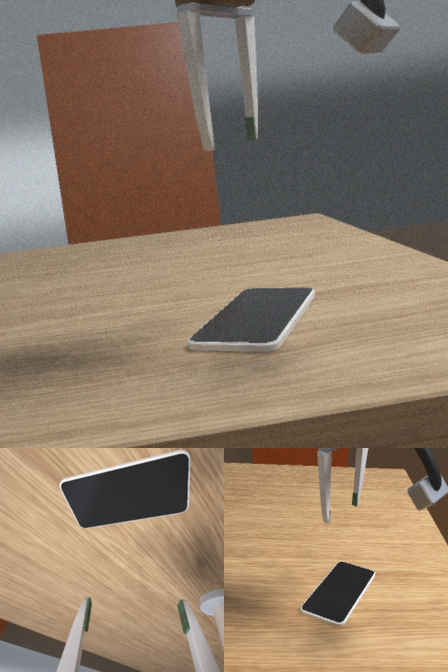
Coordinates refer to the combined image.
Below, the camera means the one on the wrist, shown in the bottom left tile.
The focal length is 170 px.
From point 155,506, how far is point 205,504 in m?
0.07

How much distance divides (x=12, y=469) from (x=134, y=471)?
15.7 centimetres

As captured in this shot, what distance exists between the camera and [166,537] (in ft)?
0.92

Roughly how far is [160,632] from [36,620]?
427 mm

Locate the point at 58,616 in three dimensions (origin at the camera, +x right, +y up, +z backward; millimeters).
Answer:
(-172, -184, -571)

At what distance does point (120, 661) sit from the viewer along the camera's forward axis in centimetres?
92.3

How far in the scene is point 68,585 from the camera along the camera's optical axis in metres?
0.42

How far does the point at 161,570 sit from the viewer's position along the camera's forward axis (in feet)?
1.12

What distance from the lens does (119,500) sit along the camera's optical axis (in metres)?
0.23

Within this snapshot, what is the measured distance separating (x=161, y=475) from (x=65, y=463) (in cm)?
11.7

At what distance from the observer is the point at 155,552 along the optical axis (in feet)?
1.01

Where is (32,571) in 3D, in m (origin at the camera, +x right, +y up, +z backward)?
(-0.178, -0.027, -0.397)

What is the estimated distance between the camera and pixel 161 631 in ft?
1.86

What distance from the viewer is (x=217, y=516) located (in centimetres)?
24.2

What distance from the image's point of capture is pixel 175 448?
18.9 cm

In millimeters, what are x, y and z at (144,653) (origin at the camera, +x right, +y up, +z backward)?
(144, -411, -769)

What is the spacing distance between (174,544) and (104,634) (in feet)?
1.59
